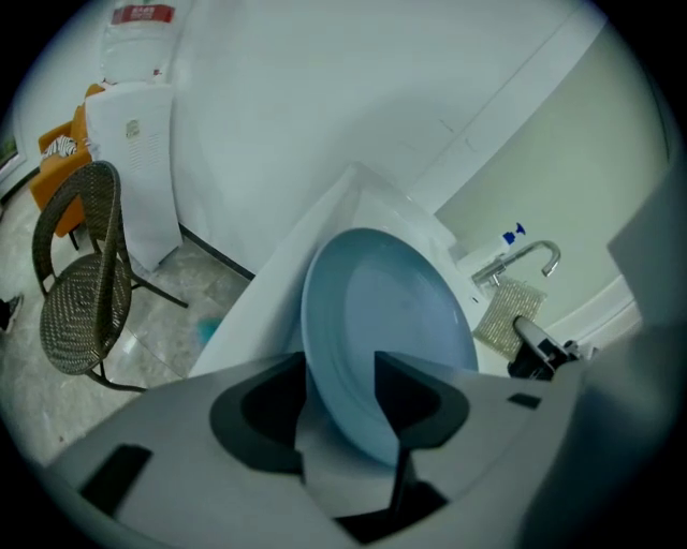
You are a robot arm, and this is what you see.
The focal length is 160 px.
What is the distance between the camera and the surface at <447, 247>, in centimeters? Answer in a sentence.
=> The distance from the camera to the surface at <447, 247> is 42.3 centimeters.
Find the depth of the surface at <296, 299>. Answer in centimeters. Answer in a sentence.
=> The distance from the camera to the surface at <296, 299> is 11.7 centimeters.
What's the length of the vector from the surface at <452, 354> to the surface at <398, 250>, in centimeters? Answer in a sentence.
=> The surface at <452, 354> and the surface at <398, 250> are 13.6 centimeters apart.
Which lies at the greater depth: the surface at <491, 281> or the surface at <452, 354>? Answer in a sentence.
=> As for the surface at <491, 281> and the surface at <452, 354>, the farther away is the surface at <491, 281>.
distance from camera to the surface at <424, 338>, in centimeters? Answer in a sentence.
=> Along the camera's viewing axis, the surface at <424, 338> is 15.8 centimeters out.
